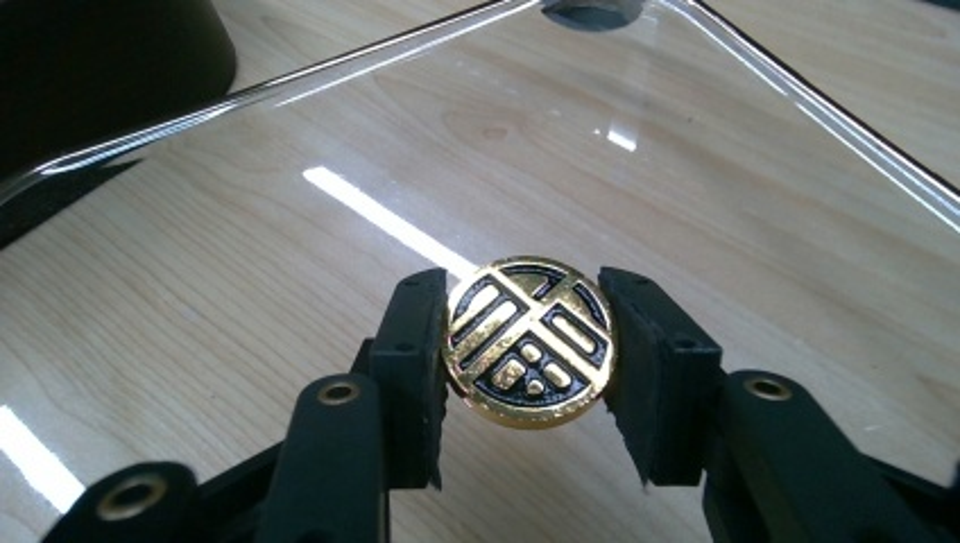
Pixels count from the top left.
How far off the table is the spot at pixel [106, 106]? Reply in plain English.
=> Relative to the table, the height of the spot at pixel [106, 106] is 2.4 cm.
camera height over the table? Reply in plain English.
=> The lens's height over the table is 14.3 cm.
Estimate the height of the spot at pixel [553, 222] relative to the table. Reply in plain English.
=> Relative to the table, the height of the spot at pixel [553, 222] is 0.0 cm.
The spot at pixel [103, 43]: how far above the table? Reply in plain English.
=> Relative to the table, the height of the spot at pixel [103, 43] is 4.2 cm.
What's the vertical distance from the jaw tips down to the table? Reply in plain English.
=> To bring its tips level with the table, the hand must descend 4.2 cm.
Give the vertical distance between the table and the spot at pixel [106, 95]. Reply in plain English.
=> Measured up from the table, the spot at pixel [106, 95] is at 2.7 cm.
